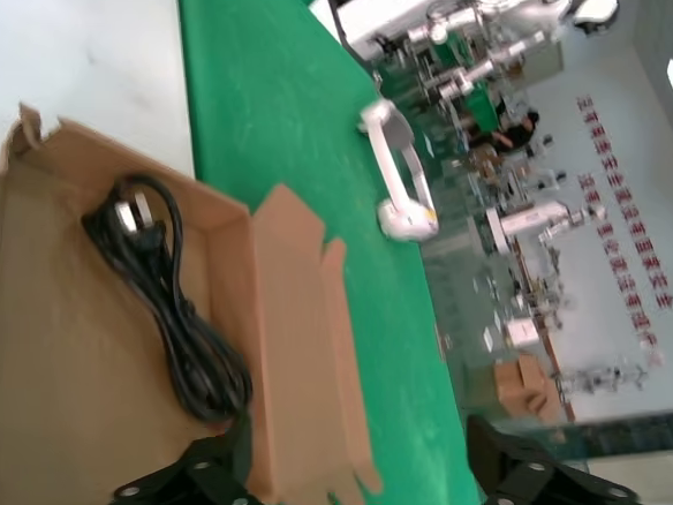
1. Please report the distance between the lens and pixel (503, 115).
~682.8 cm
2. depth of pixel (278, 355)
~40.6 cm
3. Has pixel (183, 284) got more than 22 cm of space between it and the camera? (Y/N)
Y
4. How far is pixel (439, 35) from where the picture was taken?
~231.9 cm
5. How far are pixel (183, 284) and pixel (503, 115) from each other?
~727.2 cm
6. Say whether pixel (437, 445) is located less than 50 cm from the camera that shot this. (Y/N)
N
